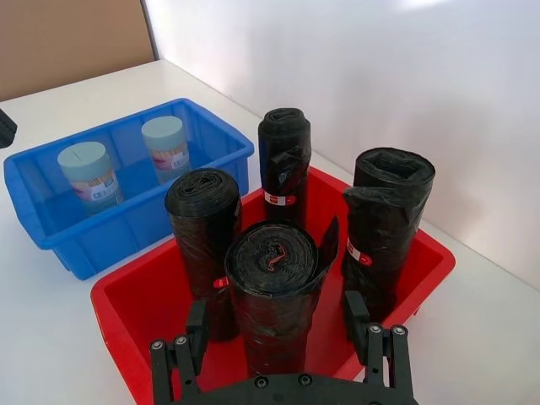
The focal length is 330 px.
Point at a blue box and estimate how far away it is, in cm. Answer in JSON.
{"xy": [51, 237], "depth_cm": 29.3}
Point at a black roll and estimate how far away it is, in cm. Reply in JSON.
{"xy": [272, 278], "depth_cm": 14.9}
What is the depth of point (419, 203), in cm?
19.9
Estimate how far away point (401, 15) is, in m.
0.311
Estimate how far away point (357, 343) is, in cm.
13.9
